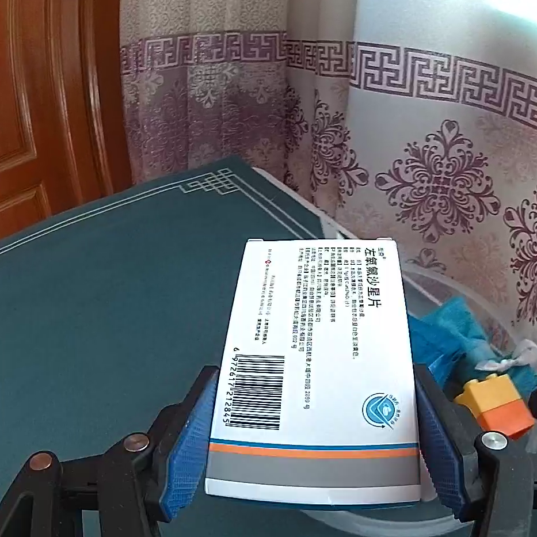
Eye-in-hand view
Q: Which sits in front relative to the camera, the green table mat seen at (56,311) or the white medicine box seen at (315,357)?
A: The white medicine box is closer.
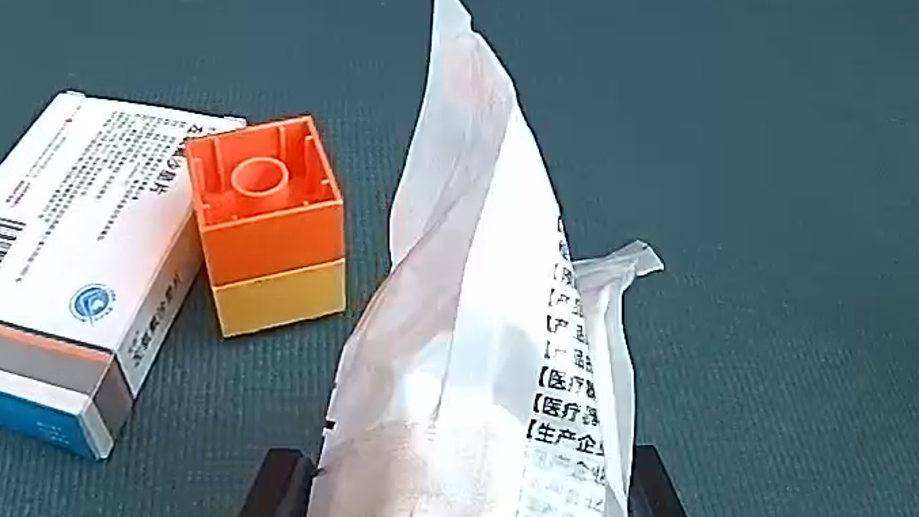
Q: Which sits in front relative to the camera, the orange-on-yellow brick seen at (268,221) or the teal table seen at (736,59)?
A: The orange-on-yellow brick is closer.
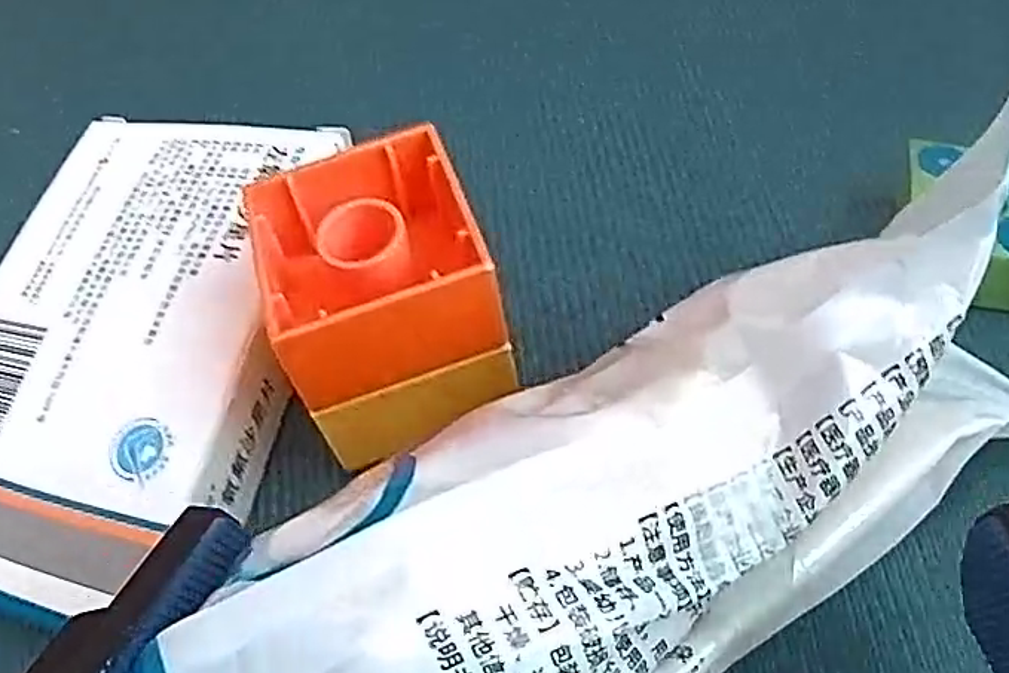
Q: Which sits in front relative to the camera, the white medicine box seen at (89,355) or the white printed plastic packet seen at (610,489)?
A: The white printed plastic packet is closer.
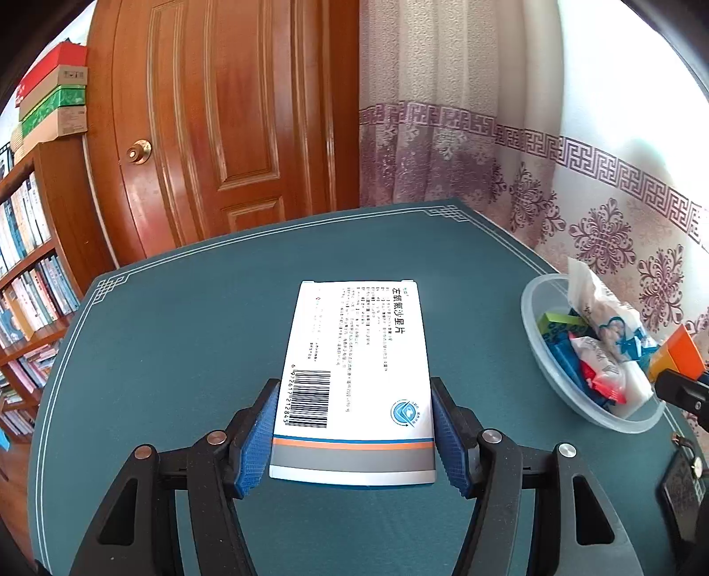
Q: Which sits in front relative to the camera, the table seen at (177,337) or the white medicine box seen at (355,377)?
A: The white medicine box is closer.
